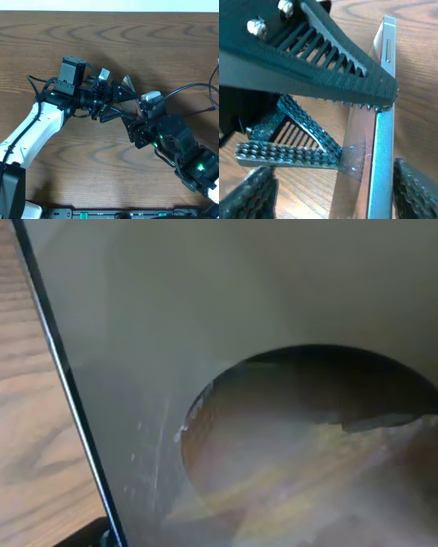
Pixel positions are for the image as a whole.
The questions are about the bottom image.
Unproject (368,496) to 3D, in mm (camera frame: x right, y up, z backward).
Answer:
(26, -20, -79)

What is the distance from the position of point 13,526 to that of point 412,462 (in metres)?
0.266

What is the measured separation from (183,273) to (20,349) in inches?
7.70

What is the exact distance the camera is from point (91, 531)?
0.090 m

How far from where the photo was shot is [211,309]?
0.066 meters

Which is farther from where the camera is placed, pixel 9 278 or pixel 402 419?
pixel 9 278

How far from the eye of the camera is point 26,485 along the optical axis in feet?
0.933

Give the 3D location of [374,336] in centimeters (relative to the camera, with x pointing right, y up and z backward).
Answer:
(2.1, 0.6, -6.2)

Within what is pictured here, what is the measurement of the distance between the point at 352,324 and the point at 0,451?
235 mm

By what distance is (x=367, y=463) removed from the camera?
2.96 inches

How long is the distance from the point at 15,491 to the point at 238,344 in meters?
0.244

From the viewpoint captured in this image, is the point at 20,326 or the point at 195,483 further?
the point at 20,326

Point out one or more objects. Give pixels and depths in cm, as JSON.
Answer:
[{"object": "phone", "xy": [332, 407], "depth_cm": 7.1}]

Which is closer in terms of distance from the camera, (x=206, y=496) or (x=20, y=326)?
(x=206, y=496)

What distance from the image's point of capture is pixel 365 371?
2.61 inches

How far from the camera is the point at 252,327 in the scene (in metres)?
0.066

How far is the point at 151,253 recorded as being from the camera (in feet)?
0.208

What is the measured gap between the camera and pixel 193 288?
6.5 centimetres
